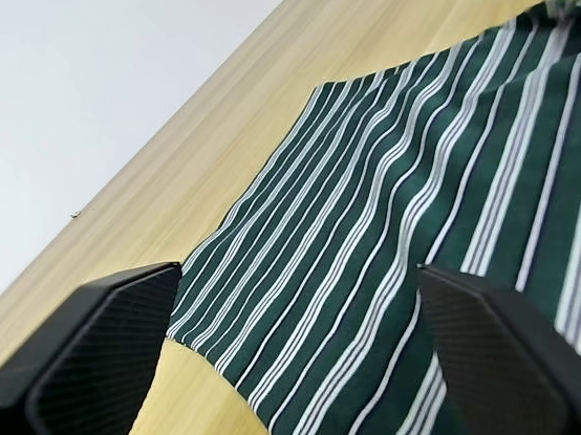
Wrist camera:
Query: Estimate, in the real 3D scene, the distance from pixel (487, 61) to pixel (567, 333). Answer in m.
Result: roughly 0.205 m
Query: Which one is deeper in the image, pixel (567, 333) or pixel (270, 205)?
Result: pixel (270, 205)
Query: For pixel (487, 61) and pixel (226, 192), which is farther from the camera?
Result: pixel (226, 192)
Query: How far is pixel (211, 427) from where the picture was taken? Answer in m.
Result: roughly 0.166 m
Query: How far away from the viewer does pixel (535, 152) sit? Answer in m.
Result: roughly 0.164 m
